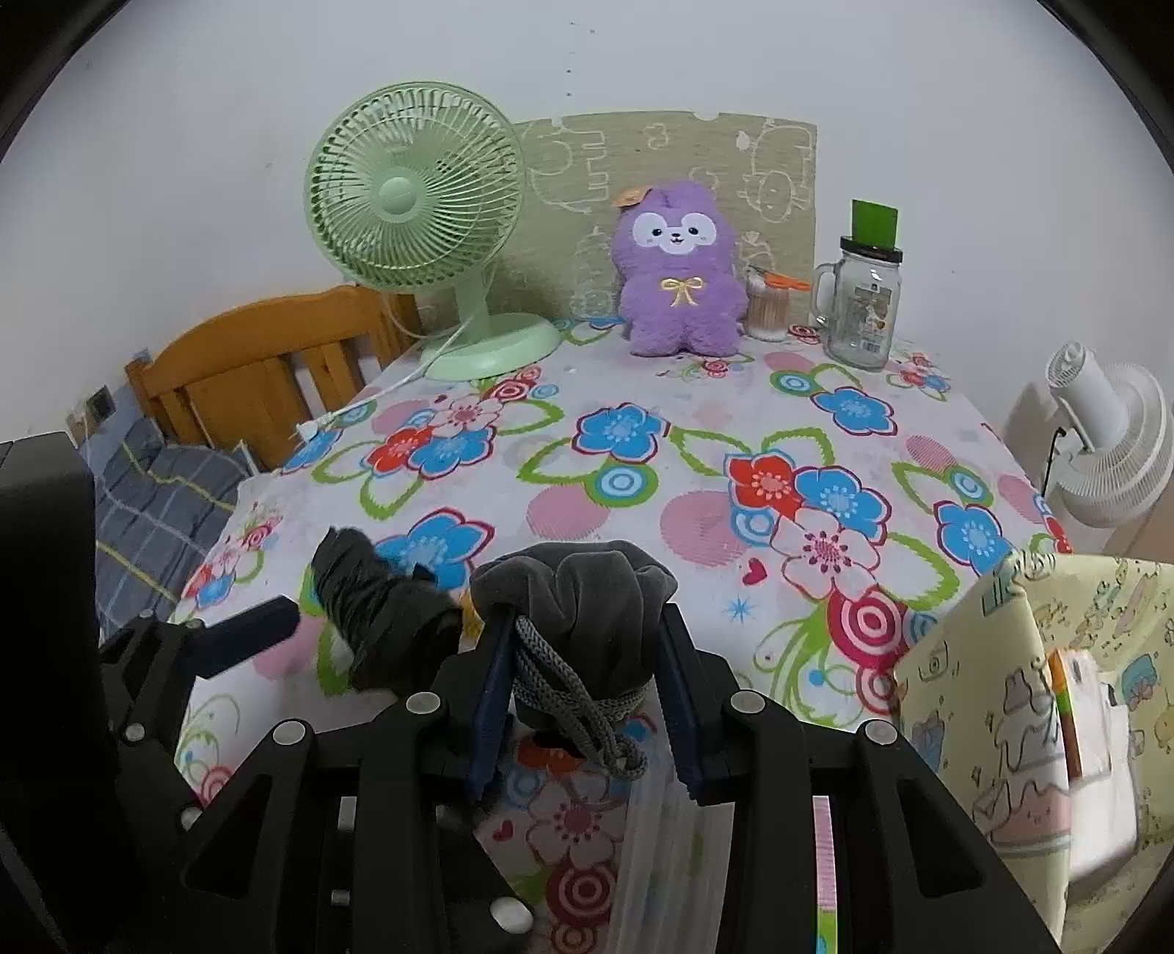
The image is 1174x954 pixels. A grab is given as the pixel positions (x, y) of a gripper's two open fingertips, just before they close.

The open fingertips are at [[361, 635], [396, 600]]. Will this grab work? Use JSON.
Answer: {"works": false, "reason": "too_narrow"}

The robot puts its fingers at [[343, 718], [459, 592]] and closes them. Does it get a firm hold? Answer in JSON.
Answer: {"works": true}

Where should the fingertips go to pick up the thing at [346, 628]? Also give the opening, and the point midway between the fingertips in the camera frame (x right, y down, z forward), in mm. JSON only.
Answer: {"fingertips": [[332, 660], [426, 576]], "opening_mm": 64, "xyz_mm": [-97, 55, 195]}

